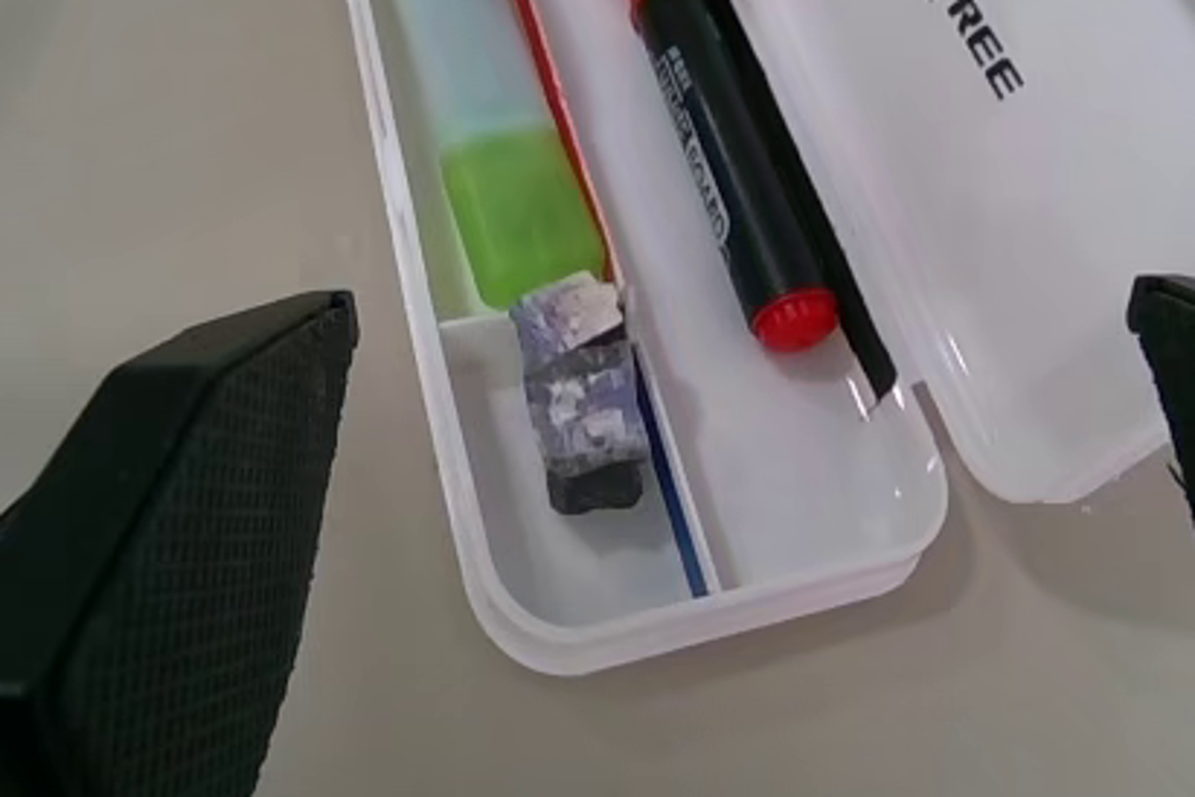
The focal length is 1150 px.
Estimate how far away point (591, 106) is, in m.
0.276
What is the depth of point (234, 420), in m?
0.075
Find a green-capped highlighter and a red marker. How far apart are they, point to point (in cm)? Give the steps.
Green-capped highlighter: pixel (518, 207), depth ≈ 23.7 cm
Red marker: pixel (783, 295), depth ≈ 23.2 cm
Gap in the image plane ≈ 5.7 cm
Depth gap = 23.7 - 23.2 = 0.5 cm
Distance = √(gap in the image plane² + depth gap²) = √(5.7² + 0.5²) = 5.7 cm
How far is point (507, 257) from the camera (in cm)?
23.2
